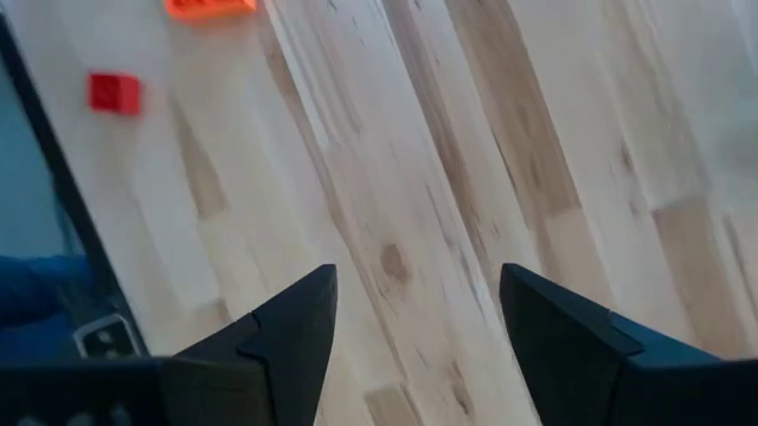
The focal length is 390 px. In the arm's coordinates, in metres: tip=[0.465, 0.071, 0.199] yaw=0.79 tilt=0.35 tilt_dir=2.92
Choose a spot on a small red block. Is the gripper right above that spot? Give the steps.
Small red block: pixel (114, 92)
Going straight down, the gripper lands at: (448, 220)
Offset right in the picture ≈ -0.269 m
Offset up in the picture ≈ 0.102 m
Picture right, in the arm's axes = (cos(yaw), sin(yaw)) = (cos(0.79), sin(0.79)) = (0.704, 0.710)
Picture up, in the arm's axes = (-sin(yaw), cos(yaw)) = (-0.710, 0.704)
Move = offset right × picture right + offset up × picture up = -0.269 × (0.704, 0.710) + 0.102 × (-0.710, 0.704) = (-0.262, -0.119) m
New position = tip + move = (0.465, 0.071) + (-0.262, -0.119) = (0.203, -0.048) m
Distance to move = √((-0.262)² + (-0.119)²) = 0.288 m
Lined up (within 0.02 m)? 0.288 ≥ 0.02, so no
